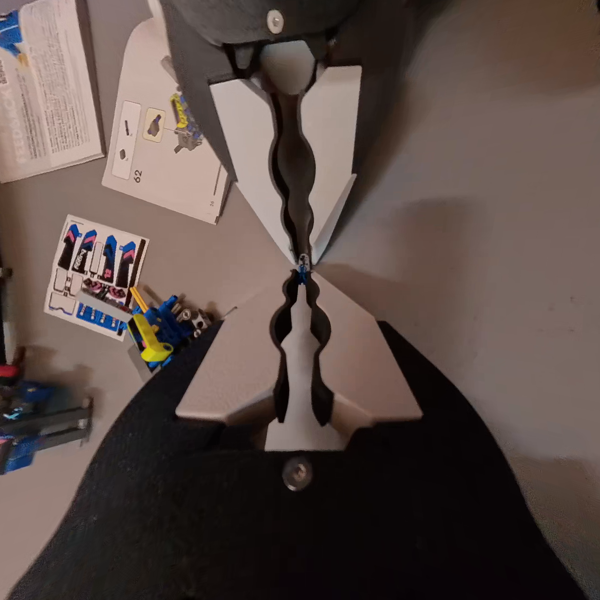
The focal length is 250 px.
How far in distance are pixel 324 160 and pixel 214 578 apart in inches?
5.55

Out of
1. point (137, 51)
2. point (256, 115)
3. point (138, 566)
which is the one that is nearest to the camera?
point (138, 566)

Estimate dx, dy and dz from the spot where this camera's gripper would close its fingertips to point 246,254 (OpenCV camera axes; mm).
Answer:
(-40, -20, 34)

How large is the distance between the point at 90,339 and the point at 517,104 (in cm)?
35.0

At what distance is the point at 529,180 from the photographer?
15.8 centimetres

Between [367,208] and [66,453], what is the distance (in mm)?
311

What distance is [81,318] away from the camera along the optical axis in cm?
20.8

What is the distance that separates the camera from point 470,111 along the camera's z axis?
0.534 ft

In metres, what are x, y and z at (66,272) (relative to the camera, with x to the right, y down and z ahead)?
(-0.194, -0.022, 0.209)

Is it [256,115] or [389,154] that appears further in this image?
[389,154]

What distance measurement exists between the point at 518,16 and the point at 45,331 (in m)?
0.411

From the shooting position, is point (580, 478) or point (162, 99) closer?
point (580, 478)

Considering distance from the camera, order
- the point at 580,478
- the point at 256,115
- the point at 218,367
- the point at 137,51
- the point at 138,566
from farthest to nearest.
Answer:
the point at 137,51 → the point at 580,478 → the point at 256,115 → the point at 218,367 → the point at 138,566

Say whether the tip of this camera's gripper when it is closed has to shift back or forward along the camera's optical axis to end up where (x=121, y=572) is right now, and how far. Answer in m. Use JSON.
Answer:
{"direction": "back", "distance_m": 0.114}

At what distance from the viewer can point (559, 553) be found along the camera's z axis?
0.156 meters

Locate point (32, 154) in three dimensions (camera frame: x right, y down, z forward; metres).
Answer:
(-0.224, -0.122, 0.211)

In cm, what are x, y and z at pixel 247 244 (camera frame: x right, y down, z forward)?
(-3.9, -4.1, 18.6)

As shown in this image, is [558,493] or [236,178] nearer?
[236,178]

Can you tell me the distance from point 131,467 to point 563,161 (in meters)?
0.253

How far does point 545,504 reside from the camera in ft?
0.515

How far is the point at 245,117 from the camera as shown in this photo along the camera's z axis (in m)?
0.114

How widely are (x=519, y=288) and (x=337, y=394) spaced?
6.30 inches

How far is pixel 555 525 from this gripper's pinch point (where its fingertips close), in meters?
0.221

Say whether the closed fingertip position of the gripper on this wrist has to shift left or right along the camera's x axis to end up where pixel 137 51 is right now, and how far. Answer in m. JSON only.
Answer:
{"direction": "left", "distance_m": 0.119}

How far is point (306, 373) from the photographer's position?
0.593 feet

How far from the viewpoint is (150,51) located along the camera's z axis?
0.600 ft

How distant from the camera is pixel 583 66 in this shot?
15.3cm
